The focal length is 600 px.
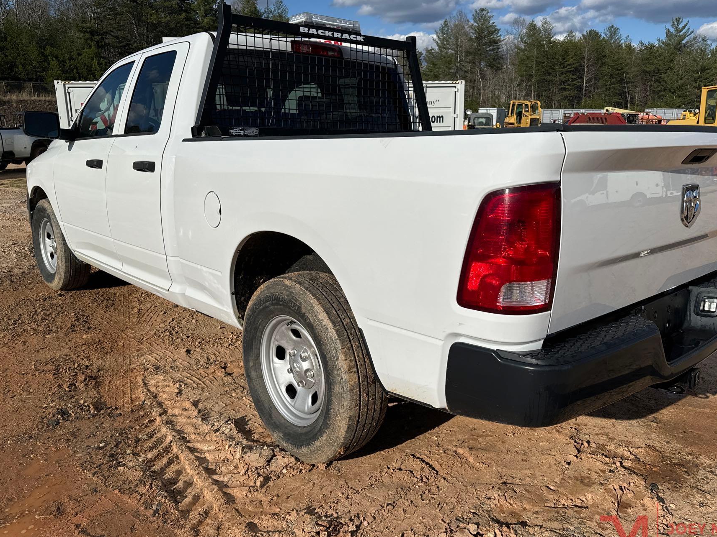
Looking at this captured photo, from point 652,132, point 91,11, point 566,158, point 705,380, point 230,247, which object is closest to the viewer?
point 566,158

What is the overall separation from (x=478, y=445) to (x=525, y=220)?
1597 millimetres

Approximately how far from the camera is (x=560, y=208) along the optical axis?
201 centimetres

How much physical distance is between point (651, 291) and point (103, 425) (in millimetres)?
2983

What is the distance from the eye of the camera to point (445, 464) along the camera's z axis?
2986mm

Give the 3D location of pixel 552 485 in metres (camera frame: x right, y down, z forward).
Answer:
(0.90, 1.01, 2.80)

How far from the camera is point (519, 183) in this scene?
76.6 inches

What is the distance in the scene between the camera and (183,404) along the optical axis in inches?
146

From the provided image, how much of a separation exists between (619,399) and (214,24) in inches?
2343

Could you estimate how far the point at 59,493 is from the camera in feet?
9.34

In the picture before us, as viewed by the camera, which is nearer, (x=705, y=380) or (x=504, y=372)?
(x=504, y=372)

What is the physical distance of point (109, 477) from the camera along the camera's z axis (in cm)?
296

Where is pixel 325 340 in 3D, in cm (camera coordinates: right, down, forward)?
(-14, 31, 261)

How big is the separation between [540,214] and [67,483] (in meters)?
2.51

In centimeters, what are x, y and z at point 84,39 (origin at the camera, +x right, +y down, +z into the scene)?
(-2333, -1956, 5185)

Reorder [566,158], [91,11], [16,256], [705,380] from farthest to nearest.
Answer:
[91,11], [16,256], [705,380], [566,158]

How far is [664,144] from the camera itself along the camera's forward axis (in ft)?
7.48

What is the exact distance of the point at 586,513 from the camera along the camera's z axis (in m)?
2.60

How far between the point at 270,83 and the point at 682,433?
3221mm

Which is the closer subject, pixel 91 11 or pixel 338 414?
pixel 338 414

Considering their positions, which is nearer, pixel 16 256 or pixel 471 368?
pixel 471 368

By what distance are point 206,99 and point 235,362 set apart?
1845 mm

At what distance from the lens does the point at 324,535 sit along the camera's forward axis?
2.50 meters
